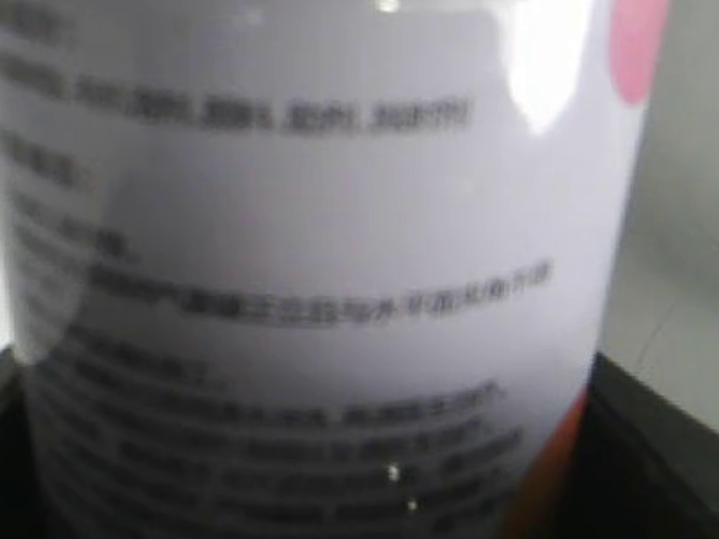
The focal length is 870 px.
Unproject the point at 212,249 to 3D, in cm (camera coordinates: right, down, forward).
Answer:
(-1.1, -0.1, 6.5)

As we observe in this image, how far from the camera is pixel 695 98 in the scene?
695 mm

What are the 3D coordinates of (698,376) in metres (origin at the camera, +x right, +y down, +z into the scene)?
(0.293, 0.091, 0.809)

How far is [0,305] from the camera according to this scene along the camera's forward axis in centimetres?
21.5

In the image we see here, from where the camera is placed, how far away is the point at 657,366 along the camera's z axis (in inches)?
32.41

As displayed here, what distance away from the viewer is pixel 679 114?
707 millimetres

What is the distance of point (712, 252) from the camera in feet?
2.46

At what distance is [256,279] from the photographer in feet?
0.22

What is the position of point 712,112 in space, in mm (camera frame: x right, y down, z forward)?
(269, -122, 694)

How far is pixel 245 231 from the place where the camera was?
6.4cm

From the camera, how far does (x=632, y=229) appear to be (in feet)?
2.54

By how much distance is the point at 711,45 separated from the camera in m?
0.67

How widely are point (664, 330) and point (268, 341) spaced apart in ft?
2.58

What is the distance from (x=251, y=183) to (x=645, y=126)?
2.330 feet
